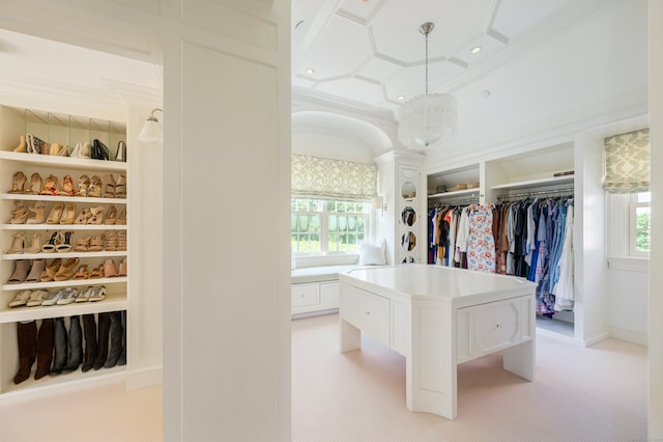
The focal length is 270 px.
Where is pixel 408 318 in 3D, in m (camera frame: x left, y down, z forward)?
(-0.52, 0.66, 1.81)

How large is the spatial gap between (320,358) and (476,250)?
267 centimetres

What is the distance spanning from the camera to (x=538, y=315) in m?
3.63

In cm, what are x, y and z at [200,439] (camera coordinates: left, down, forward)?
(51, 85, 105)

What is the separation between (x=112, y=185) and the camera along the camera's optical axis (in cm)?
238

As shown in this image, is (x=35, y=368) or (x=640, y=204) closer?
(x=35, y=368)

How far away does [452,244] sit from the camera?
4270 mm

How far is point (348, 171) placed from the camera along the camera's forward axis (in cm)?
472

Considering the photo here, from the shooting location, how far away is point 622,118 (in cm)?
257

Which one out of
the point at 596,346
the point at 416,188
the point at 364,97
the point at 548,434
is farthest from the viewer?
the point at 416,188

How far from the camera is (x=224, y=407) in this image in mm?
1094

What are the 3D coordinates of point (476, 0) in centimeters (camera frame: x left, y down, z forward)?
(-117, -179, 218)

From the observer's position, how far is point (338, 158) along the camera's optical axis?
15.5 feet

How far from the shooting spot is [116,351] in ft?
7.49

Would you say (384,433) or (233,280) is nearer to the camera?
(233,280)

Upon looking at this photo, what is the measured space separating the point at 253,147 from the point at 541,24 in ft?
9.99

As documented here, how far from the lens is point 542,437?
5.09ft

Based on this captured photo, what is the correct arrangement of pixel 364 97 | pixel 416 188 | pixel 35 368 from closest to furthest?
pixel 35 368 → pixel 364 97 → pixel 416 188

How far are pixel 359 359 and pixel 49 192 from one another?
297 cm

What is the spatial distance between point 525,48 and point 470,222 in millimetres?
2150

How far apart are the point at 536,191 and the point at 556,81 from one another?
4.77ft

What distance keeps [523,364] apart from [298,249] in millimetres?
3204

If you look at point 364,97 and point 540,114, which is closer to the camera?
point 540,114
